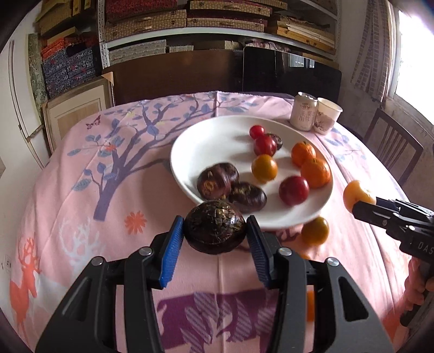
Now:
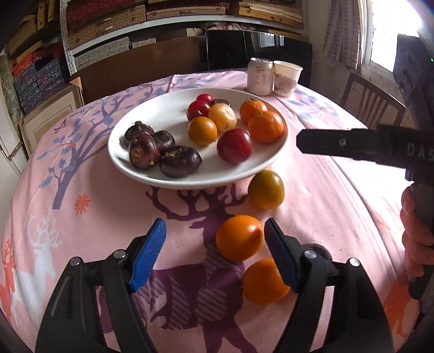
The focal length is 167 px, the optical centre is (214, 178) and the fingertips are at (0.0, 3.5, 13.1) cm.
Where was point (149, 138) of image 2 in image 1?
[223, 173]
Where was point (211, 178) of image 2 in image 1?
[273, 216]
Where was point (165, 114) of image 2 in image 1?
[219, 139]
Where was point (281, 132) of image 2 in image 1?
[328, 179]
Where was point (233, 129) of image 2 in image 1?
[296, 176]
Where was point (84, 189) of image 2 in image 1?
[137, 207]
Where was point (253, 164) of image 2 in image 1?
[306, 207]
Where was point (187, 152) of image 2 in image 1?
[256, 191]
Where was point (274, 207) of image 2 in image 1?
[317, 245]
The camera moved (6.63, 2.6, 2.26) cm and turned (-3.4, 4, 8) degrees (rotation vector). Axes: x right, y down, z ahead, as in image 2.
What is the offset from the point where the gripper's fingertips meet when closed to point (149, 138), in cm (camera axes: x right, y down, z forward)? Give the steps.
In image 1: (223, 173)
Lens distortion: too large to triangulate
Depth by eye ≈ 16.6 cm
Right of the camera ≈ -7.0 cm
Down from the camera ≈ -4.3 cm
Offset = (right, down, depth) - fingertips = (-7.0, -4.3, 16.6) - (0.0, 3.5, 13.1) = (-7.0, -7.8, 3.5) cm
Is that point where the fingertips would close? no
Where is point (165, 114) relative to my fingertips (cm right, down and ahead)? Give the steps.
In image 1: (219, 139)
Lens distortion: too large to triangulate
Depth by eye ≈ 27.9 cm
Right of the camera ≈ -9.0 cm
Down from the camera ≈ -11.7 cm
Offset = (right, down, depth) - fingertips = (-9.0, -11.7, 27.9) - (0.0, 3.5, 13.1) = (-9.0, -15.2, 14.8) cm
Is that point where the fingertips would close? no
